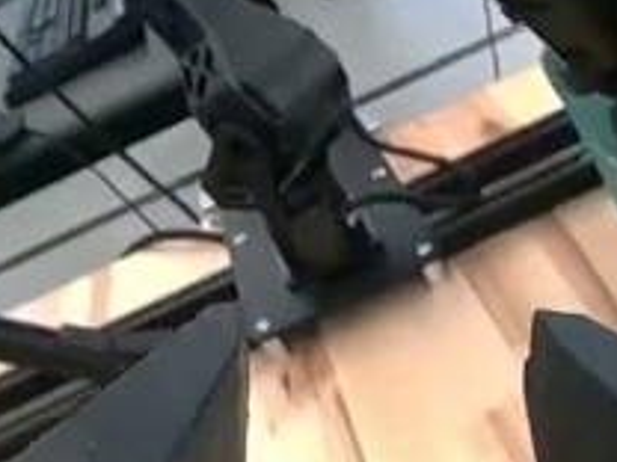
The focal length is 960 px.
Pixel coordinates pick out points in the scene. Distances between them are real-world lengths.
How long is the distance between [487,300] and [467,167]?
4.58 inches

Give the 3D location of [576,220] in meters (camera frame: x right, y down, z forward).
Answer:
(0.159, -0.007, 0.572)

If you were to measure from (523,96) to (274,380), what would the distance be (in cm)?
28.8

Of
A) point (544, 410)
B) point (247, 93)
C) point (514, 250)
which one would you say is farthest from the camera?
point (514, 250)

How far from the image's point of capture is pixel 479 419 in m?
0.480

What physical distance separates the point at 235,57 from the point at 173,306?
0.197m

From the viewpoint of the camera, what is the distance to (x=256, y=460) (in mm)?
519

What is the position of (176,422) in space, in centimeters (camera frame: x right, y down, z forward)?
(-1.0, 1.5, 7.6)

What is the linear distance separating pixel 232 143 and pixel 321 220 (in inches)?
2.90

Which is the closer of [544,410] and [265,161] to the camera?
[544,410]

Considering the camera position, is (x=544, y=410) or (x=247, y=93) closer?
(x=544, y=410)

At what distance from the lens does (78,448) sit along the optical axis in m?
0.071

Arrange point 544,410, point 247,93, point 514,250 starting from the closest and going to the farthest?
point 544,410, point 247,93, point 514,250

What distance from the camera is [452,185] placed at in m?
0.620

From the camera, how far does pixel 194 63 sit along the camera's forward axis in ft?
1.736

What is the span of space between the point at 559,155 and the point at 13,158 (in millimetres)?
499

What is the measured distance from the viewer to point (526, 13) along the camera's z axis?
397 mm

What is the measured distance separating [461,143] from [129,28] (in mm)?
414

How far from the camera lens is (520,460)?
17.72 inches

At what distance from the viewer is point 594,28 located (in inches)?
15.44

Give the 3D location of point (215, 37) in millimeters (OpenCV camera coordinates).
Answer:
(-50, -104, 511)

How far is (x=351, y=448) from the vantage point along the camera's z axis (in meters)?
0.498
